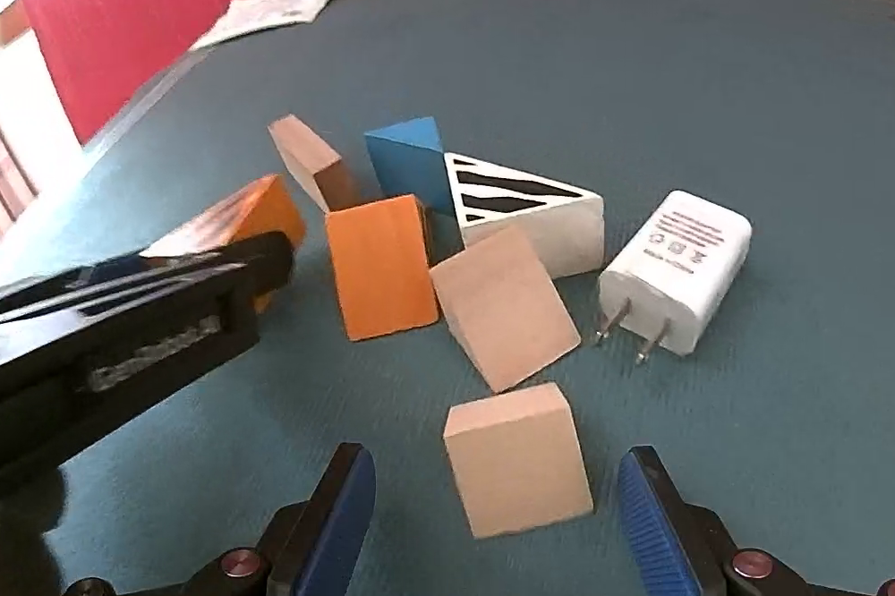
Operator: A curtain is lowered over the photo from its top edge. Which of the plain wooden wedge or the plain wooden cube at (519, 472) gets covered first?
[1] the plain wooden cube
[2] the plain wooden wedge
Robot: [2]
Operator: If the white phone charger is tapped gently on its right side as the camera sees it, so it shifts a bit, are the plain wooden cube at (519, 472) and the white phone charger closer together or further apart afterwards?
[1] closer together
[2] further apart
Robot: [1]
Operator: To set a sponge in the same half of the image as the white phone charger, should the robot put it in the right or left half?
[1] right
[2] left
Robot: [1]
Operator: A caption banner slides in from one edge of the photo. From which edge, bottom or top, must it come to cover the plain wooden cube at (519, 472) before the white phone charger?
[1] bottom
[2] top
Robot: [1]
